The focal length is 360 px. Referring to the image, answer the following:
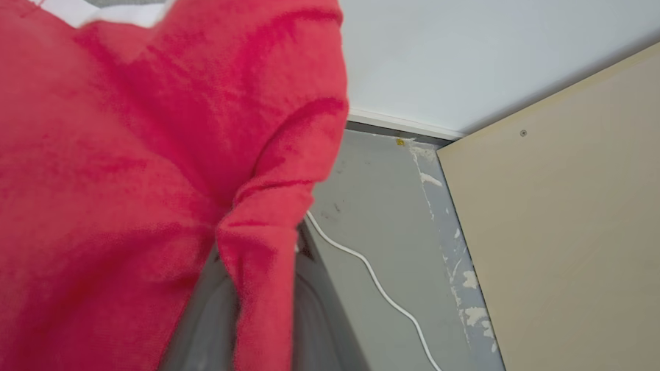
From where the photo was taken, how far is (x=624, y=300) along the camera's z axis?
588 mm

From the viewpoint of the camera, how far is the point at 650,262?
573mm

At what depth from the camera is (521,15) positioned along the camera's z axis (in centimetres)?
48.6

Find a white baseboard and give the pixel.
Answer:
[402, 121]

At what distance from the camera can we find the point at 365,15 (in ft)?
1.548

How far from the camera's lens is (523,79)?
23.87 inches

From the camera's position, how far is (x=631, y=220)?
59.5cm

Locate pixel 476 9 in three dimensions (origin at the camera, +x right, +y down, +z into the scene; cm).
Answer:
(17.8, -21.7, 47.5)

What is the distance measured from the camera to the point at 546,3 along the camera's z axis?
0.470 m

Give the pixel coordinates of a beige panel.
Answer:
(615, 235)

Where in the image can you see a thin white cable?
(394,304)

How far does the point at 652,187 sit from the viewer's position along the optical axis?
57.9 cm
